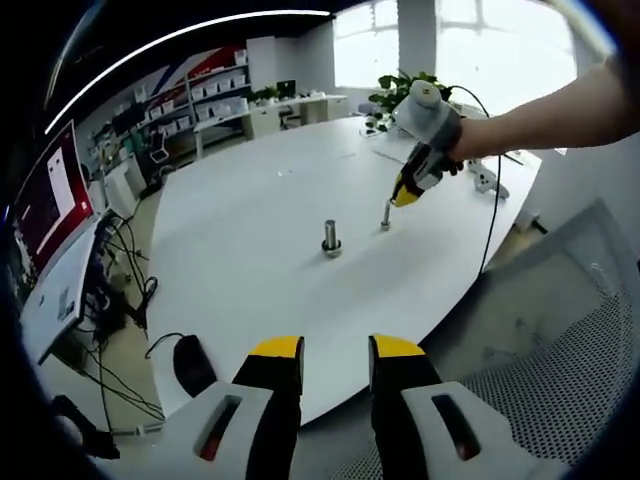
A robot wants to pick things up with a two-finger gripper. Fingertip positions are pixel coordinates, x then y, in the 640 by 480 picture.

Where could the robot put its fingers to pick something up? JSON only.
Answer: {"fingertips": [[317, 238], [345, 238]]}

